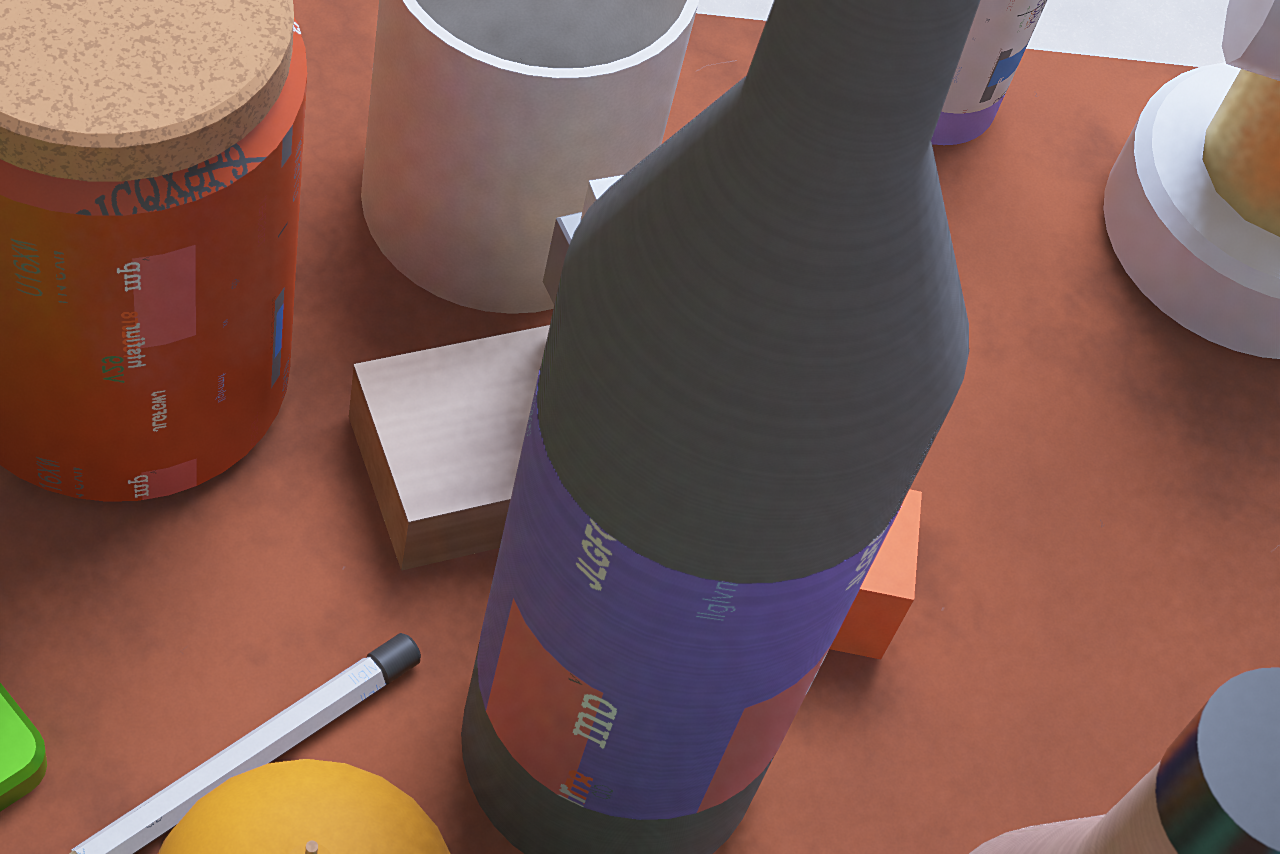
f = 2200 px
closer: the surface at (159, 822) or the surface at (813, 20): the surface at (813, 20)
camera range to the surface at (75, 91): 18.0 inches
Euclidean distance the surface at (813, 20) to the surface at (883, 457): 3.5 inches
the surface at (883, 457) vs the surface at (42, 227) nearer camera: the surface at (883, 457)
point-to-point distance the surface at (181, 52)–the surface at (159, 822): 7.1 inches
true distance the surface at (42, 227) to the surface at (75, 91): 1.2 inches
